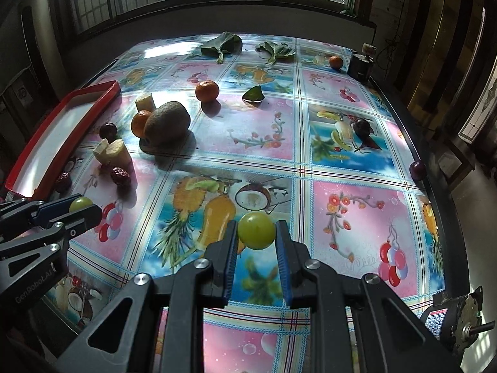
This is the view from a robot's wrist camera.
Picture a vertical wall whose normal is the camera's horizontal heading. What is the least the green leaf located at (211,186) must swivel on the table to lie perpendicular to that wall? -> 90°
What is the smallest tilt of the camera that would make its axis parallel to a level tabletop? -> 56°
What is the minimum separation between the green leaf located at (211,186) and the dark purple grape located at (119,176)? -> 6.3 cm
